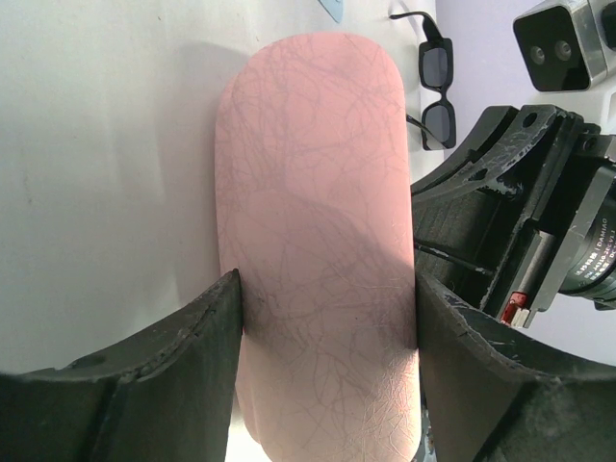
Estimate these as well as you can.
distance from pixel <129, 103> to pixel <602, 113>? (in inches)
7.8 inches
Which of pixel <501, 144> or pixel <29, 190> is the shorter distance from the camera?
pixel <29, 190>
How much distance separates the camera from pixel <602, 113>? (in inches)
7.1 inches
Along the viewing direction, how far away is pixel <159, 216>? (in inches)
5.8 inches
